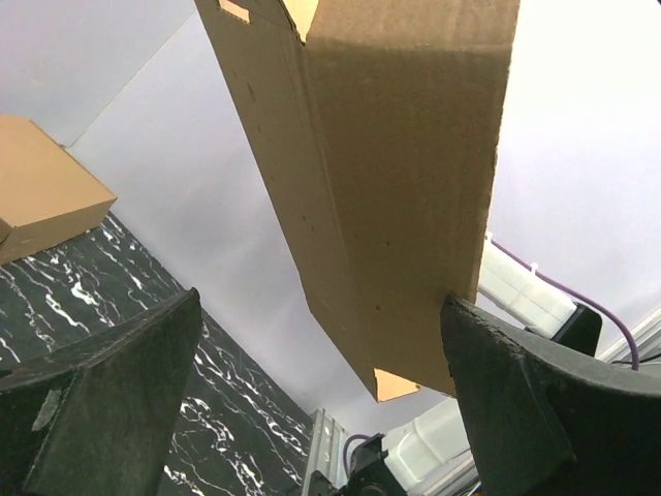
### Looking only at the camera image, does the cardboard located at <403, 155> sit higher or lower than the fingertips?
The cardboard located at <403, 155> is higher in the camera image.

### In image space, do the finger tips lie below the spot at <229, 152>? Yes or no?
Yes.

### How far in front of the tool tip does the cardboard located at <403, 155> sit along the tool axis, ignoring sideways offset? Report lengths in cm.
The cardboard located at <403, 155> is 0.7 cm ahead.

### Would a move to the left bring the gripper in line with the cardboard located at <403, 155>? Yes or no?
No

